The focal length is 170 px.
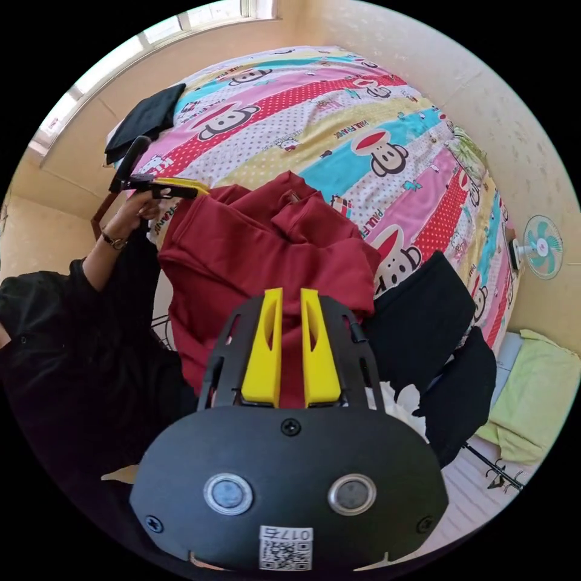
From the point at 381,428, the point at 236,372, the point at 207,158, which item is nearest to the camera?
the point at 381,428

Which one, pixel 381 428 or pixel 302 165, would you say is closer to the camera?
pixel 381 428

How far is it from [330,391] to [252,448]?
36 mm

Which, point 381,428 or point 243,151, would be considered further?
point 243,151

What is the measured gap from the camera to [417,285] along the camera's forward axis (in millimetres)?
288

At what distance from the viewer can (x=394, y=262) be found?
0.404 m

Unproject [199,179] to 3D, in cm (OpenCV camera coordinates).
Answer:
(-23.8, -30.0, 34.1)

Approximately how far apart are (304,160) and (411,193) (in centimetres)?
35.1

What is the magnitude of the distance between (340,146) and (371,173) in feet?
0.409

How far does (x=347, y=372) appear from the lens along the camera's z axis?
0.067m

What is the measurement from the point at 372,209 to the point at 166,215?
545mm

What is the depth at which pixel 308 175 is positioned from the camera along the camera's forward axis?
37.4cm

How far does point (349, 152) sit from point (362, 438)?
0.599m

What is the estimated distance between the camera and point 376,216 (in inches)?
15.88

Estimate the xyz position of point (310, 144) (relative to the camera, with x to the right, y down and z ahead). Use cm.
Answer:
(5.3, -42.4, 36.6)

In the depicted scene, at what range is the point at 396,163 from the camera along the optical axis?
0.396 m

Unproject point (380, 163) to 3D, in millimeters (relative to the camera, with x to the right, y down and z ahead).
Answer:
(276, -415, 392)

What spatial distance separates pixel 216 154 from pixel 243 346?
20.41 inches

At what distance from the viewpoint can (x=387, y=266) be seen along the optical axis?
40.3 cm

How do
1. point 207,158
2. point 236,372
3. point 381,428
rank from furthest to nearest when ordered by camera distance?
1. point 207,158
2. point 236,372
3. point 381,428

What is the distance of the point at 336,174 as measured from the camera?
15.12 inches

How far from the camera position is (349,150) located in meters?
0.380

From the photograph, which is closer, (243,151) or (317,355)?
(317,355)
